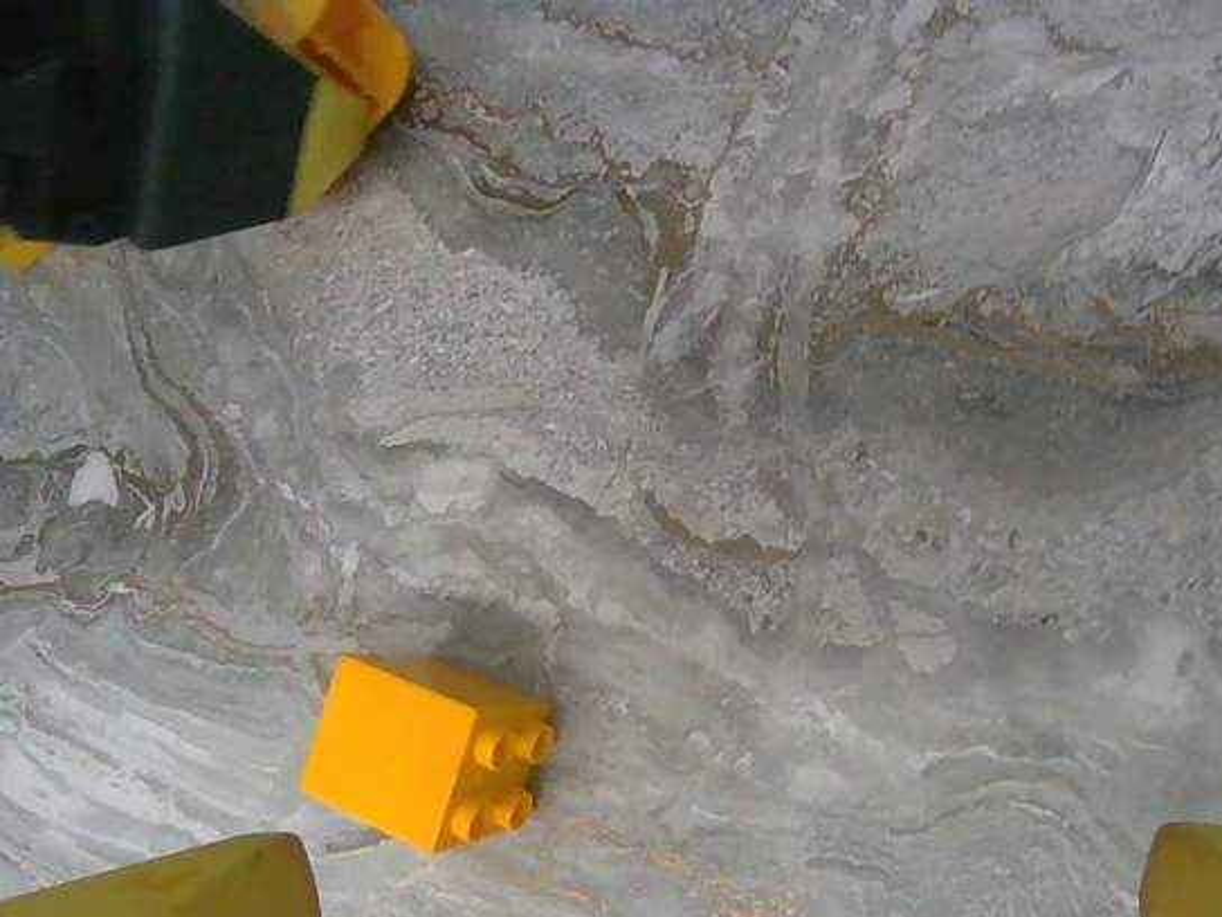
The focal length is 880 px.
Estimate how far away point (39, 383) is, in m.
0.287
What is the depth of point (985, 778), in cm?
17.8
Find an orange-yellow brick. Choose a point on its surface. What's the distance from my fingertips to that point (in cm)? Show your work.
Where the fingertips would meet: pixel (731, 872), depth ≈ 9.3 cm
Orange-yellow brick: pixel (427, 747), depth ≈ 18.3 cm
Forward = object depth - fingertip depth = 18.3 - 9.3 = 9.0 cm
Right of the fingertips ≈ -6.3 cm
Down from the fingertips ≈ 0.8 cm
Straight-line distance = √(forward² + right² + down²) = √(9.0² + (-6.3)² + 0.8²) = 11.0 cm
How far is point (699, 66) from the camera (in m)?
0.223
